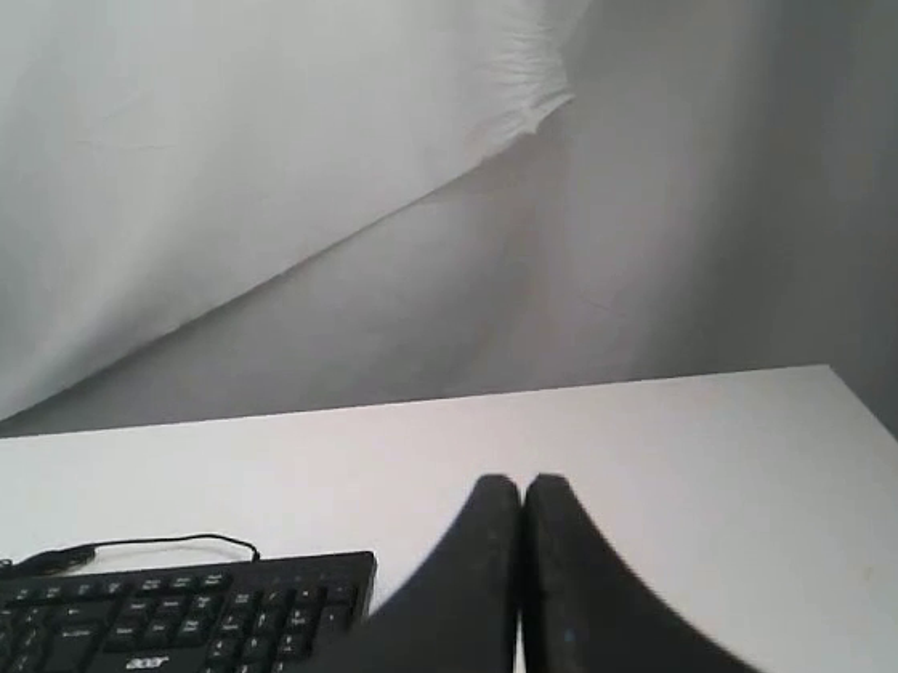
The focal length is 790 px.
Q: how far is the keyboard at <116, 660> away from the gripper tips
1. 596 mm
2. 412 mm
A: 2.
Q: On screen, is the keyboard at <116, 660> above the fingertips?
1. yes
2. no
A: 2.
